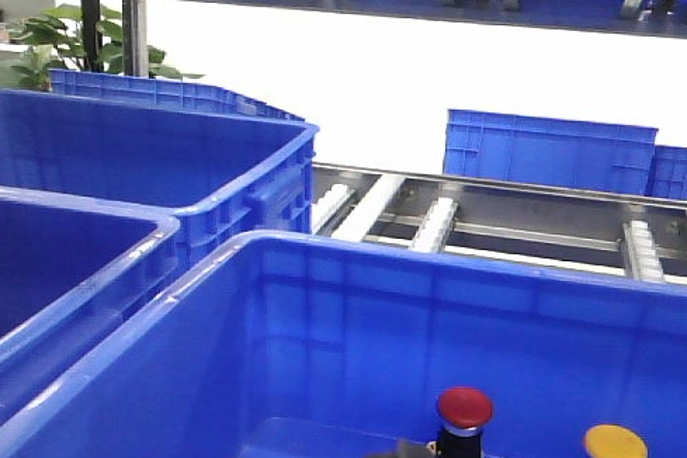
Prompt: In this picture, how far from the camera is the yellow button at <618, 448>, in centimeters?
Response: 42.0 centimeters

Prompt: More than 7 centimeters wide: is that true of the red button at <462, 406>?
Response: nope

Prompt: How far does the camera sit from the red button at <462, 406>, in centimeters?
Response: 45.1 centimeters

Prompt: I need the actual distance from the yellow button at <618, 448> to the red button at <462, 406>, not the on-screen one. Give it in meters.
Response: 0.099 meters

